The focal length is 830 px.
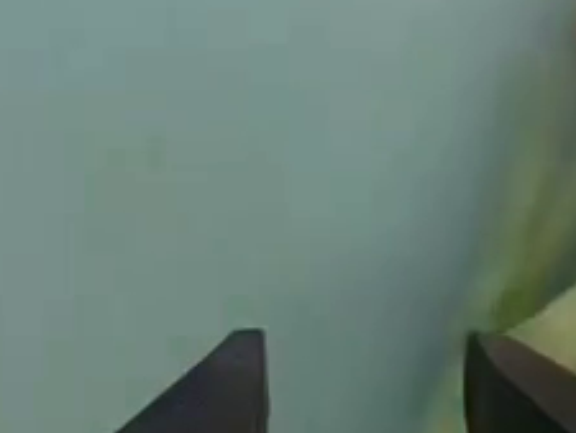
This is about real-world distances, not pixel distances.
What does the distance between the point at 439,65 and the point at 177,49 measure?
0.07 metres

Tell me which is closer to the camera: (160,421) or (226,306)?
(160,421)

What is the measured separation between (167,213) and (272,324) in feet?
0.12

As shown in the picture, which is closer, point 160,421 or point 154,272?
point 160,421

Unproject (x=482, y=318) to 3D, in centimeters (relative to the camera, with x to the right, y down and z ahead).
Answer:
(4.7, 2.5, 19.9)

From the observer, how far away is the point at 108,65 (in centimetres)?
21.5

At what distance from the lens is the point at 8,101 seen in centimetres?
21.5

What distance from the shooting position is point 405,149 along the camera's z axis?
0.687 feet

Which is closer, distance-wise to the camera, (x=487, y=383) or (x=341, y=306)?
(x=487, y=383)

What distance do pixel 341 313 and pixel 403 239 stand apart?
0.078 ft

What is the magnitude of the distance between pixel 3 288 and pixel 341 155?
0.09 metres

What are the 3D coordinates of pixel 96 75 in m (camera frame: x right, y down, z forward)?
(-0.049, -0.036, 0.215)

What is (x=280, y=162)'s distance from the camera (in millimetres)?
210

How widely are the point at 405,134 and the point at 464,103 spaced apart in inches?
0.68

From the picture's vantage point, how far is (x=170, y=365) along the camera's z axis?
202 mm

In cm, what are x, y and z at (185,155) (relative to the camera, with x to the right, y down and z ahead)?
(-2.6, -1.6, 21.1)

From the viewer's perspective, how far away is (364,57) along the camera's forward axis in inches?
8.42

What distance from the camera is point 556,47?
21.3 cm

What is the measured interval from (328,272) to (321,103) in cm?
4.3

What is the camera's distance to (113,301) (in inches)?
8.08

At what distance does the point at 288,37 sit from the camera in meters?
0.21
